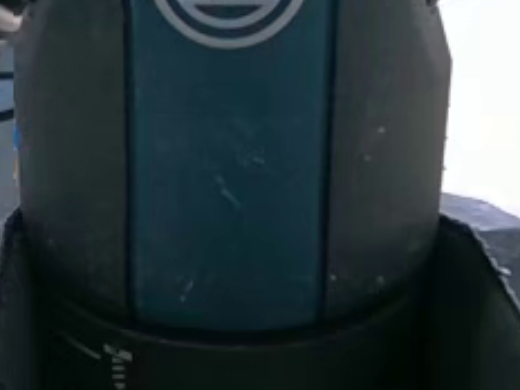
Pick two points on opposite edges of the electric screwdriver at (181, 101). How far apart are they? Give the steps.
Actual size ≈ 3.6 cm
Edges: (19, 101), (447, 101)
Size in the image = 447 − 19 = 428 px
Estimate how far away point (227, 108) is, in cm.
6.8
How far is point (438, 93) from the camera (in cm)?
7.3
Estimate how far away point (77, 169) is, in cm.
7.2
